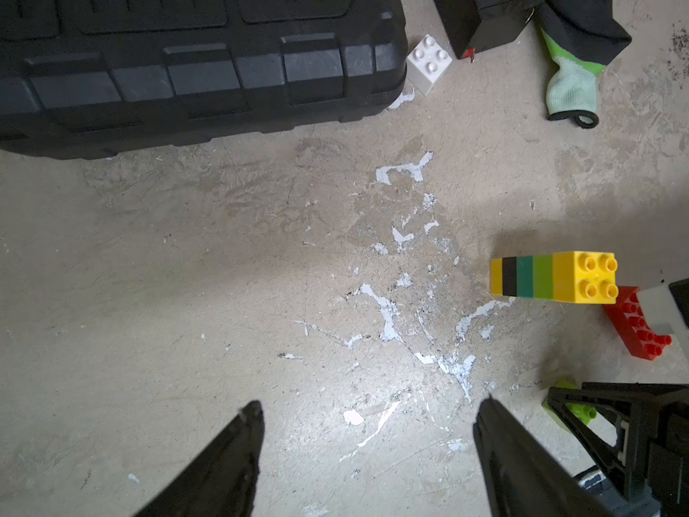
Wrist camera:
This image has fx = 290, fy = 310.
[INFO] side shift to align with the yellow square brick at x=582, y=270: right by 5.2 inches
[INFO] forward gap from the jaw tips along the gripper's axis to the yellow square brick at x=582, y=270: 3.9 inches
